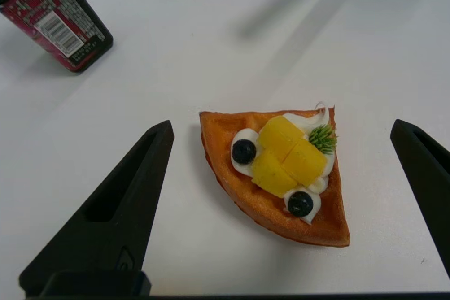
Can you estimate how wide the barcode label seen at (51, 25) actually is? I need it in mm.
15 millimeters
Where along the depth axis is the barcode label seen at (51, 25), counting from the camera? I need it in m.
0.179 meters
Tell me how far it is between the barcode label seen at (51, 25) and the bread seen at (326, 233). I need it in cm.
20.6 centimeters
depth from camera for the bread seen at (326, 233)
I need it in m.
0.148 meters
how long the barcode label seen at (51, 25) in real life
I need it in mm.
28 millimeters
